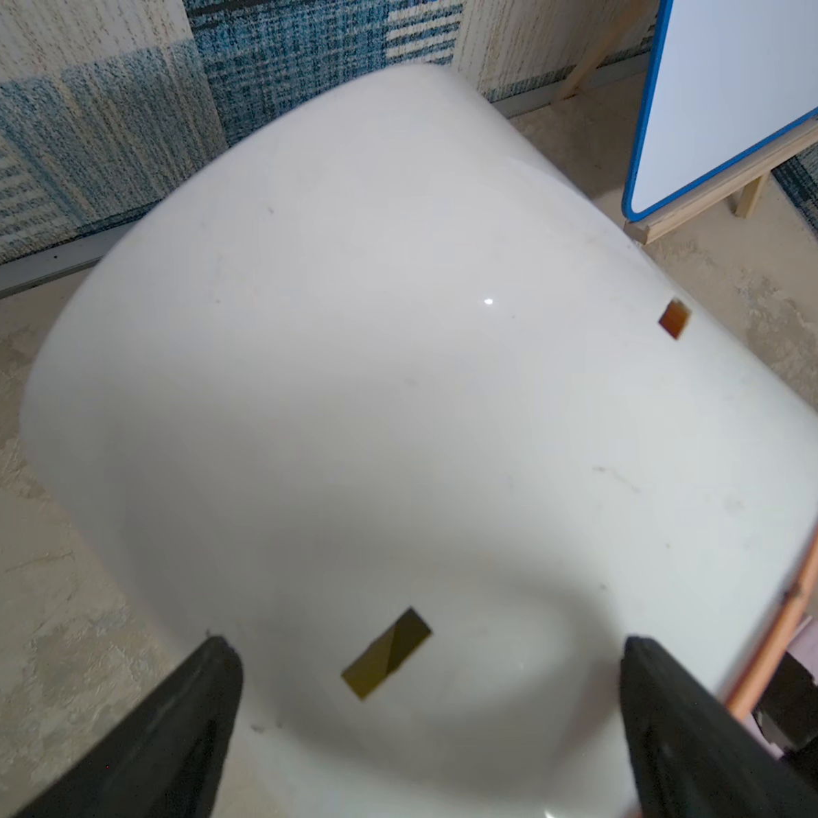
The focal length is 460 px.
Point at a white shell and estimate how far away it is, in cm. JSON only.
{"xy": [403, 355], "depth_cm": 11.3}
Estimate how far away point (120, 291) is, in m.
0.118
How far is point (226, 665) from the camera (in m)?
0.091
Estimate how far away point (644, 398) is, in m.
0.117
